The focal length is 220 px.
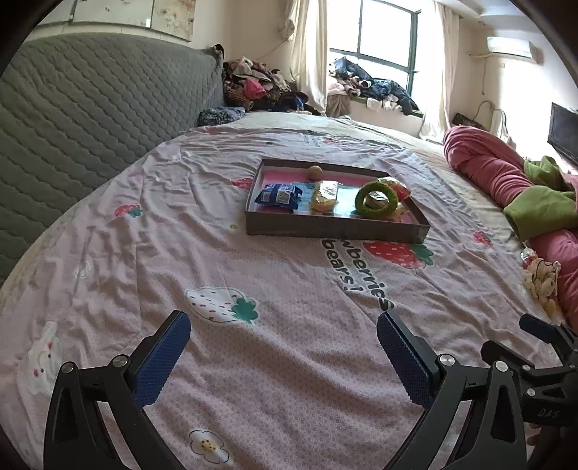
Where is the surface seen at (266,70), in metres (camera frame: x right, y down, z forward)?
(-0.181, -1.703, 1.646)

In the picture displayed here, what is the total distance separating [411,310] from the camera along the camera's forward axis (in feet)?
0.718

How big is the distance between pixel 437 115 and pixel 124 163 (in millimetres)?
3165

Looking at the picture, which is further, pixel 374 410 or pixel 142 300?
pixel 142 300

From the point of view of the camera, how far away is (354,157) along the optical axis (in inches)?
23.92

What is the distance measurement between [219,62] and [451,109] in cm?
289.4

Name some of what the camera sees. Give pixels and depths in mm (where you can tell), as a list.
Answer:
- grey quilted headboard [78,101]
- green ring [375,199]
- yellow wrapped bun [324,189]: 382 mm
- dark shallow tray [336,226]: 323 mm
- blue snack packet [278,194]: 362 mm

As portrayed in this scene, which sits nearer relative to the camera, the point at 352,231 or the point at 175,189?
the point at 352,231

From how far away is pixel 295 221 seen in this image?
0.318 m

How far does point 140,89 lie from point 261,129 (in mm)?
546

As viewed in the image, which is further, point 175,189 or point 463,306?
point 175,189

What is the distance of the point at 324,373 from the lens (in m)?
0.167

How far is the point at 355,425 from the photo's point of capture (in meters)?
0.126

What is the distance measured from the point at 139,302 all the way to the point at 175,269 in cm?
6.4

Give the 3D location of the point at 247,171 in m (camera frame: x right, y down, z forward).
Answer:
(-0.089, -0.178, 0.497)

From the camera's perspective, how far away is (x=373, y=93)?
2199mm

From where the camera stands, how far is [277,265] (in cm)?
27.8

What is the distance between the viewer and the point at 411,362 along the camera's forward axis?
72mm
